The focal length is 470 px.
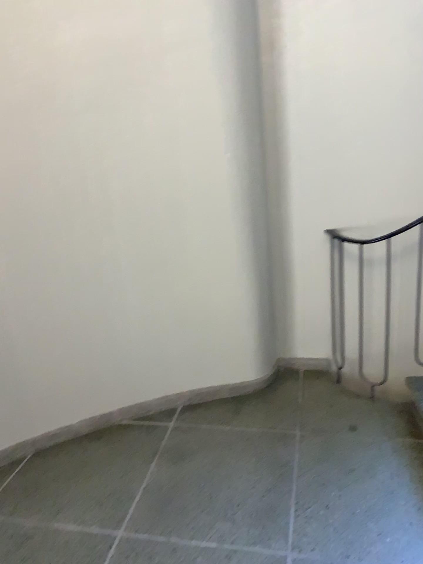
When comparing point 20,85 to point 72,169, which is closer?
point 20,85

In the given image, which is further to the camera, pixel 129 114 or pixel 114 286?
pixel 114 286

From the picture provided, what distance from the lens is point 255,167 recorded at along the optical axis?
2.53 meters

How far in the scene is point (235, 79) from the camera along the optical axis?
2.35 metres

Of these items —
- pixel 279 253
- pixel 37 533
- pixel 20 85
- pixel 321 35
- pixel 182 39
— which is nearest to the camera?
pixel 37 533

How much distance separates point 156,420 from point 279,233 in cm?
130

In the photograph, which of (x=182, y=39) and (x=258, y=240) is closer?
(x=182, y=39)

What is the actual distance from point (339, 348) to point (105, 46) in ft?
6.98

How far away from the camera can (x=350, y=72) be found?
8.05 ft

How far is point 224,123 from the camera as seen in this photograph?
238 centimetres

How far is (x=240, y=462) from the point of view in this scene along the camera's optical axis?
223cm

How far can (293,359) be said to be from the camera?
9.90 ft

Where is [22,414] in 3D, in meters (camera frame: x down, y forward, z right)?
(0.71, 2.42, -0.97)

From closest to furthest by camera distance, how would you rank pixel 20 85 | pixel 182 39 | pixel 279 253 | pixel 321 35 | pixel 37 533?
pixel 37 533 → pixel 20 85 → pixel 182 39 → pixel 321 35 → pixel 279 253

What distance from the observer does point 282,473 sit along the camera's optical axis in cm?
214

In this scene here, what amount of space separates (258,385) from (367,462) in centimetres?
85

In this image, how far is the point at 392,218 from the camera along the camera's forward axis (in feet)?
8.75

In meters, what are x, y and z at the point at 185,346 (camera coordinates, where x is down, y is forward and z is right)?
(0.40, 2.68, -0.15)

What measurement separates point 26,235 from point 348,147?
5.71 ft

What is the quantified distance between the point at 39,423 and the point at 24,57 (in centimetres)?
178

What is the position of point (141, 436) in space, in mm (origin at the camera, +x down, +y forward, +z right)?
(854, 2500, -370)

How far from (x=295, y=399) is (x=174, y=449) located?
783 mm

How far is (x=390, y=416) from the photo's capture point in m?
2.50
